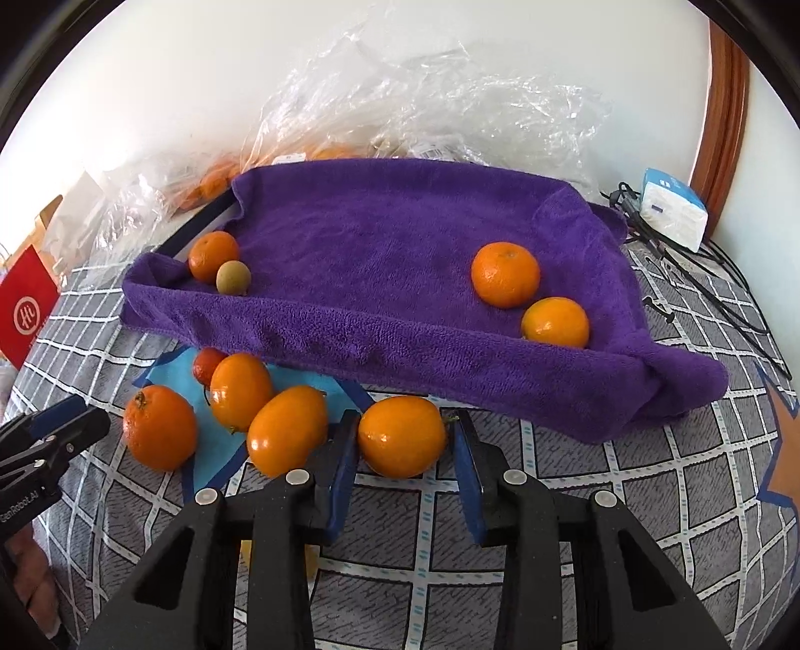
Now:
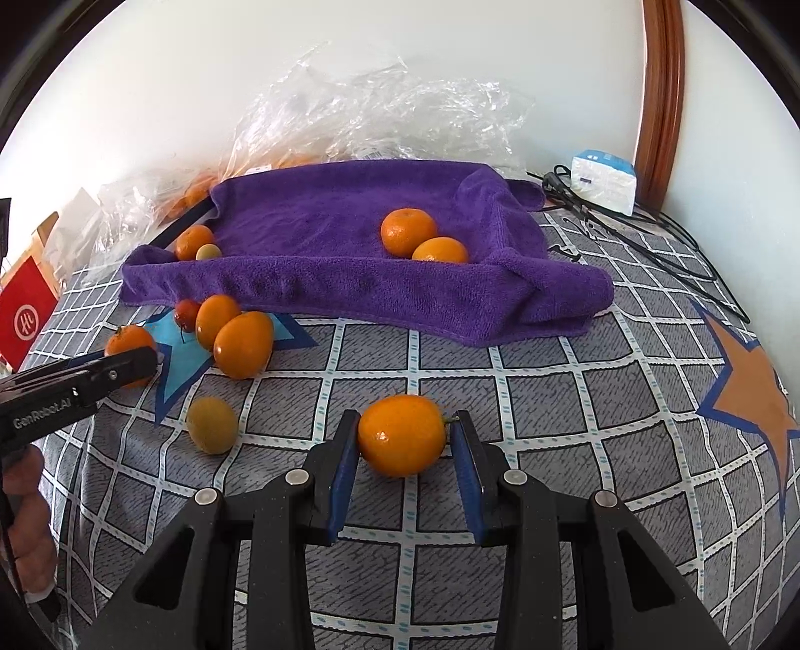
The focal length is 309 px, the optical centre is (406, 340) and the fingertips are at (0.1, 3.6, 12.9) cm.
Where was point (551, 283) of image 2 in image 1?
[683, 382]
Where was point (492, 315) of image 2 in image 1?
[619, 413]
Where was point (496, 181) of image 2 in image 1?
[589, 210]
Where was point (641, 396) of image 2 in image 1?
[724, 491]
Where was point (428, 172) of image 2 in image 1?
[502, 183]
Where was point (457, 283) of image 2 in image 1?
[596, 380]
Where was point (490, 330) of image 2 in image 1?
[612, 427]
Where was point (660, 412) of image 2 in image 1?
[737, 508]
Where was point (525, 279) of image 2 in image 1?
[660, 375]
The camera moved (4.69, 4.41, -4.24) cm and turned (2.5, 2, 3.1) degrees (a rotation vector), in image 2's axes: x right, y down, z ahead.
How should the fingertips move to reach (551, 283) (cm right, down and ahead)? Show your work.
Match in image 1: (683, 382)
Lens distortion: too large to triangulate
Depth by eye: about 13.8 cm
Right of the camera: about 7.1 cm
Down from the camera: about -2.8 cm
From the fingertips = (right, down, depth) - fingertips = (7.1, -2.8, 13.8) - (0.1, 3.6, 12.9) = (7.0, -6.4, 0.9) cm
Is that point where the fingertips would close? no
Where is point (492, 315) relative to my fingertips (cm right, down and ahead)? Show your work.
Match in image 1: (619, 413)
Lens distortion: too large to triangulate
Depth by eye: about 15.0 cm
Right of the camera = (x - centre x) * depth / focal length = (492 - 406) * 15.0 / 309 = 4.2 cm
Down from the camera = (y - centre y) * depth / focal length = (315 - 340) * 15.0 / 309 = -1.2 cm
From the fingertips = (right, down, depth) - fingertips = (4.2, -1.2, 15.0) - (0.1, 3.6, 12.9) = (4.1, -4.8, 2.1) cm
Is that point where the fingertips would close? no
